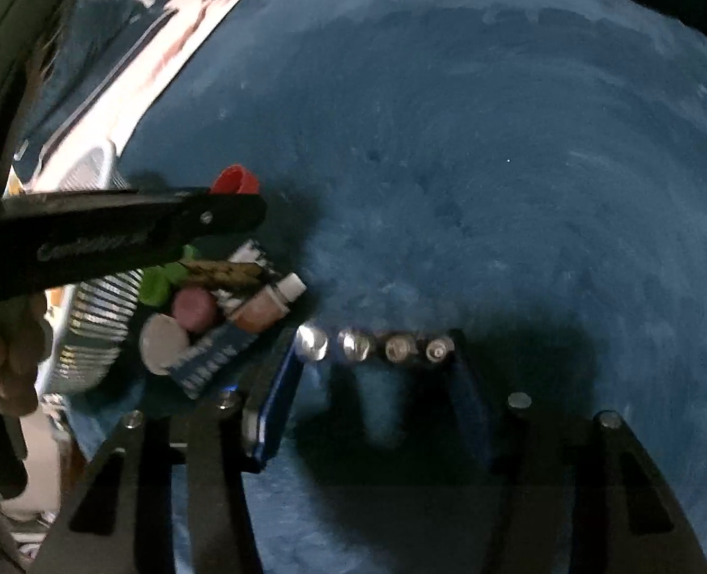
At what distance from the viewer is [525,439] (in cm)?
6.5

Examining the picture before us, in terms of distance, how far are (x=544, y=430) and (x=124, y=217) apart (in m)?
0.123

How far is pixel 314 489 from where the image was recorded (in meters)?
0.143

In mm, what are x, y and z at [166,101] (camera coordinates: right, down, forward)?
(-272, -256, 351)

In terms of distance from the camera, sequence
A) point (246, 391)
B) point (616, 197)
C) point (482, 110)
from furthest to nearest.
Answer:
point (482, 110) → point (616, 197) → point (246, 391)

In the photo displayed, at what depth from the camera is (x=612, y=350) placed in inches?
4.54

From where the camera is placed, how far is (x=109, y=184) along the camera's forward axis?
17.4 centimetres

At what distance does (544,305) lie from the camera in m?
0.135

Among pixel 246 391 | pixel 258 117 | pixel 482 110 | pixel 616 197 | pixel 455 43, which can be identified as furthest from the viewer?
pixel 258 117

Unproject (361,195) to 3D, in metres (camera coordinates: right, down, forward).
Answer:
(0.005, -0.054, 0.189)

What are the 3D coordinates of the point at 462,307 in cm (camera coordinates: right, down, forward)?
(5.2, 1.0, 15.0)

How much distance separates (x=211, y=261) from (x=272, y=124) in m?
0.131

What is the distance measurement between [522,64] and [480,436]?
9.93 inches

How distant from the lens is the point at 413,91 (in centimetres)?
20.4

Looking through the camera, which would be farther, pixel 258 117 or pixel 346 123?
pixel 258 117

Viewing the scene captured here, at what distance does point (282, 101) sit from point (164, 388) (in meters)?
0.253

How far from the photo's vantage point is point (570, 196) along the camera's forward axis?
0.474 feet

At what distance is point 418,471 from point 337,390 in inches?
2.23

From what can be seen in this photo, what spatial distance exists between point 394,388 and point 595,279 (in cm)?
11.3

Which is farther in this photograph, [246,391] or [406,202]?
[406,202]

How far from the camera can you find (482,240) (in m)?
0.156

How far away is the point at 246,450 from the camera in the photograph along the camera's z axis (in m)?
0.072

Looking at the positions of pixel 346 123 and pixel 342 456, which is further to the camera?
pixel 346 123
